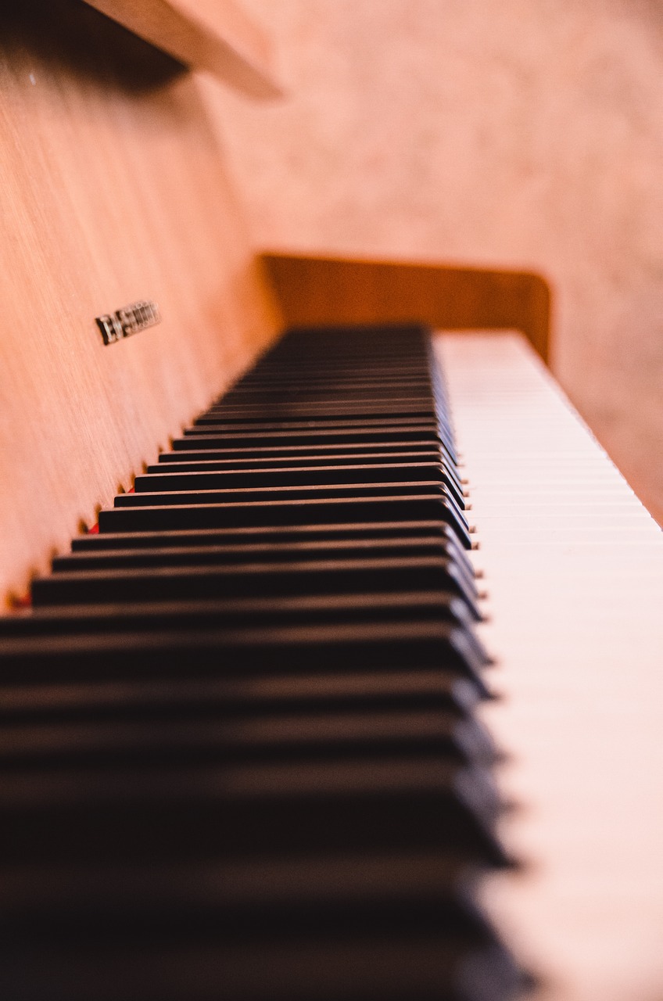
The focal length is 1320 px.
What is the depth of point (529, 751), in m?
0.256
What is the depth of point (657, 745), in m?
0.259
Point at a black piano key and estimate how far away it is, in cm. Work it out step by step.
Position in the image: (252, 579)
Endpoints: (32, 589), (462, 574)
Size in the image = √((462 − 32)² + (589 − 574)²) = 430 px
Real size ≈ 9.6 cm
Depth = focal length × real size ÷ size in the image = 1320 × 9.6 ÷ 430 = 29.5 cm
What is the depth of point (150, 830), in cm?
23.6
